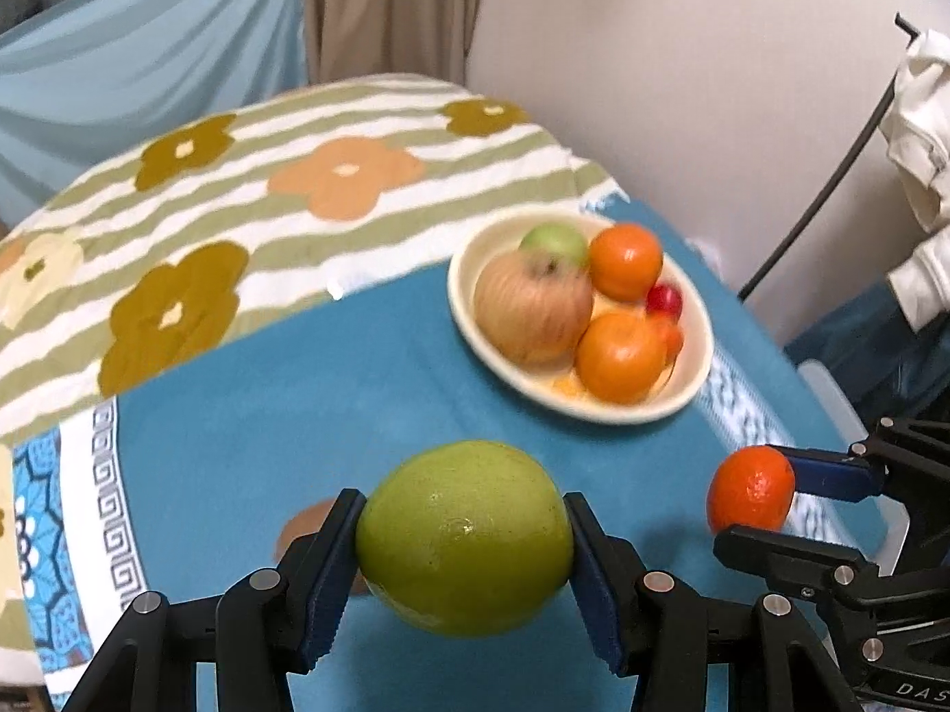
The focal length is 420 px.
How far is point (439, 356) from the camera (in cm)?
28.0
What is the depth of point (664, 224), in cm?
38.6
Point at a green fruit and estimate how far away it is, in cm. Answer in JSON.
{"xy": [464, 539], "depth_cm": 8.4}
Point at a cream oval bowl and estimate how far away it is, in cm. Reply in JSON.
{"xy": [502, 236], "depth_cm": 31.7}
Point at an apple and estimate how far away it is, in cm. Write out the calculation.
Pixel: (532, 298)
Opposite edges: (478, 279), (583, 332)
Size in the image = sqrt((583 - 478)^2 + (332 - 279)^2) = 118 px
True size ≈ 6.9 cm
Depth = focal length * true size / size in the image = 420 * 6.9 / 118 = 24.6 cm
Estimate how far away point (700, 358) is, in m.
0.268
